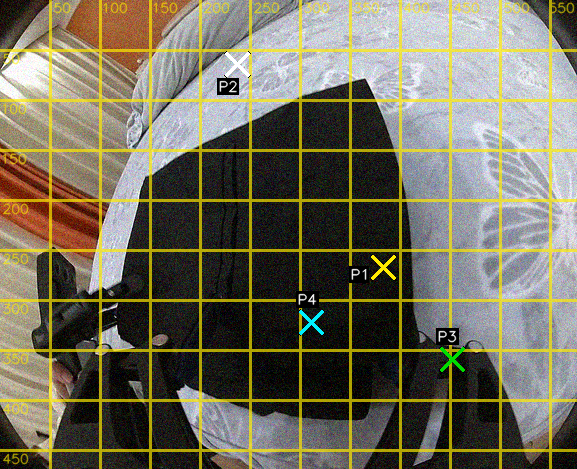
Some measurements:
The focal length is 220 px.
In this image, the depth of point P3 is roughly 2.3 in.
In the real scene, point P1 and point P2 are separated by 23.5 in, point to point.
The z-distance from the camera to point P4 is 3.3 in.
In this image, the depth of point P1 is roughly 3.0 in.
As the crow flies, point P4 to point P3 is 2.4 in.
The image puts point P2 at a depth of 17.1 in.
